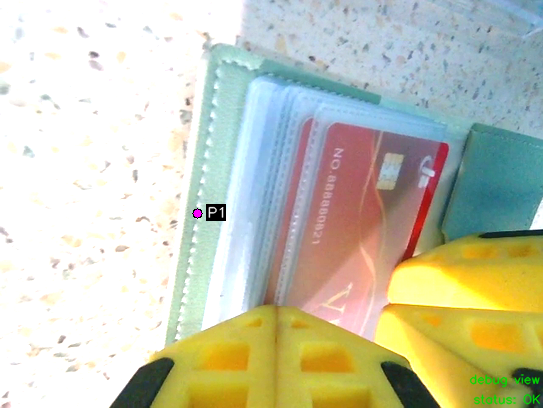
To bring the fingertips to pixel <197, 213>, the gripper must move 2.0 cm left, 3.2 cm up and 0.6 cm forward.
